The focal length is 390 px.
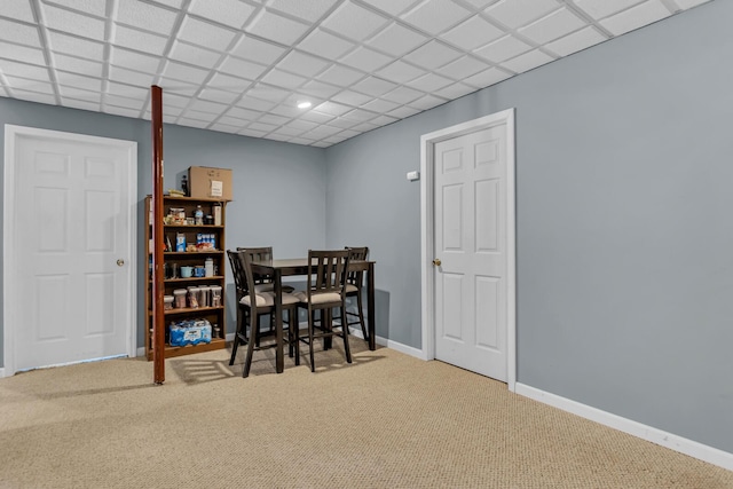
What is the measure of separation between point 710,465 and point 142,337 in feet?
15.2

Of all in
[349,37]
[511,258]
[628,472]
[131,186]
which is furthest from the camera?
[131,186]

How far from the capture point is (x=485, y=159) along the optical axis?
3.39m

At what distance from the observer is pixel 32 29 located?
2.32 m

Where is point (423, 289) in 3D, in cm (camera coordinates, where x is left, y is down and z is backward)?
(-56, 44, -392)

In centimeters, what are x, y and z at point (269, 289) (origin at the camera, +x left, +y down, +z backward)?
(100, 46, -407)

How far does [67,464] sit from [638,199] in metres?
3.56

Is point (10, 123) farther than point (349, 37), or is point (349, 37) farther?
point (10, 123)

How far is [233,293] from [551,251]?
3.47 m

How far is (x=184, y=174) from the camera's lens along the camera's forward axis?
4367 millimetres

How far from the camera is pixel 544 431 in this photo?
8.00ft

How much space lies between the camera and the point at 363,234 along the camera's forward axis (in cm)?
474

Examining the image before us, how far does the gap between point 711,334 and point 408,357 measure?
242 centimetres

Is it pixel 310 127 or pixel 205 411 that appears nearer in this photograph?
pixel 205 411

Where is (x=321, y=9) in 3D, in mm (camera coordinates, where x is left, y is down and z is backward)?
(249, -1291, -2164)

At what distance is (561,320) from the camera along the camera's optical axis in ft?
9.13

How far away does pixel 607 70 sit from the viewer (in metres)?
2.53

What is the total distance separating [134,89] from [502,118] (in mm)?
3037

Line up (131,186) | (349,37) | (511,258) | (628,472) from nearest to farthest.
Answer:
(628,472) → (349,37) → (511,258) → (131,186)

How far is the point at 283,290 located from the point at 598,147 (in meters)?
3.23

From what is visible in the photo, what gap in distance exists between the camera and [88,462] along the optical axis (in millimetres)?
2105

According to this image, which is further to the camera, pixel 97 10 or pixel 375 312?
pixel 375 312

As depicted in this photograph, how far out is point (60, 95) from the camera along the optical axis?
3408 mm
